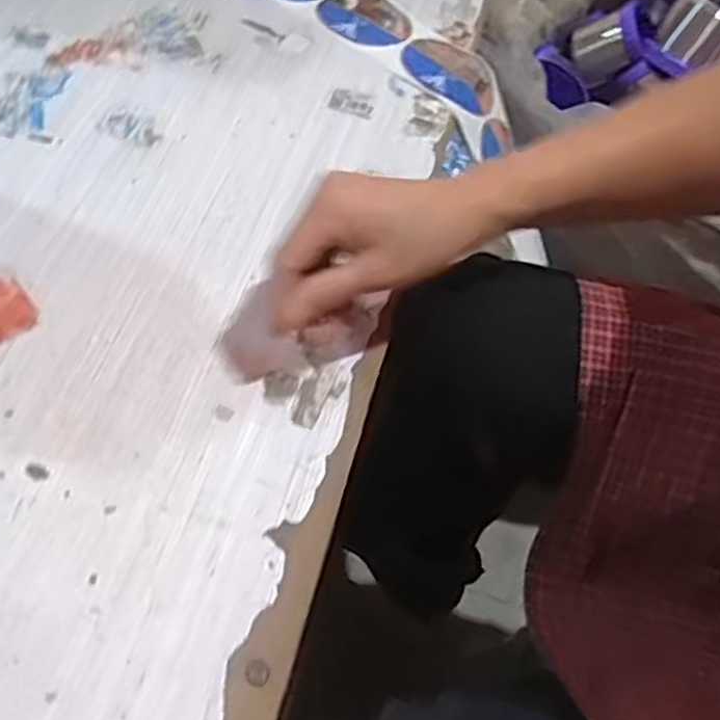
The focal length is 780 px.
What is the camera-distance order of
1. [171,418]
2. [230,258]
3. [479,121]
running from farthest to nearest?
[479,121], [230,258], [171,418]

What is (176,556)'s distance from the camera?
0.41 metres

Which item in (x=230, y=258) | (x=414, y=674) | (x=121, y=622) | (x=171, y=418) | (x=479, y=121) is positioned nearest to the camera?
(x=121, y=622)

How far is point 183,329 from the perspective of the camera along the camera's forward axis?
0.49 meters

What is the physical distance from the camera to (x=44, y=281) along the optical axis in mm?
497

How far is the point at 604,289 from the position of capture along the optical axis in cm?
49.0

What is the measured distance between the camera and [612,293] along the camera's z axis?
490 mm

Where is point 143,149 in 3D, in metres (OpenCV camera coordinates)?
(-0.165, -0.161, 0.569)

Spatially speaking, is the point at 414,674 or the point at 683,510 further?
the point at 414,674

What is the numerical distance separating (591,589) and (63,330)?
374 mm

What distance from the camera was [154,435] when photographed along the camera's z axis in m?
0.44

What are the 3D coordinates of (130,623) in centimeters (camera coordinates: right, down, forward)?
(-11.5, 13.1, 38.4)

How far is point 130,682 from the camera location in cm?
37.0

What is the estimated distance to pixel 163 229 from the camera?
0.53 meters

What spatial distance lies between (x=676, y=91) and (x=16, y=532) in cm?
41.5

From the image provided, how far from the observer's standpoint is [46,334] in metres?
0.47

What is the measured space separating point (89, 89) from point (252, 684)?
46.4 cm

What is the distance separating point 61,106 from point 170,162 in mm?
111

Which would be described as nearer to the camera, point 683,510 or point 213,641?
point 213,641

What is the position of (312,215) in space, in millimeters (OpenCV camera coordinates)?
(-26, -76, 402)

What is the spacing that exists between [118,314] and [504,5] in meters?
0.72

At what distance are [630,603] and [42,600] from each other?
14.08 inches
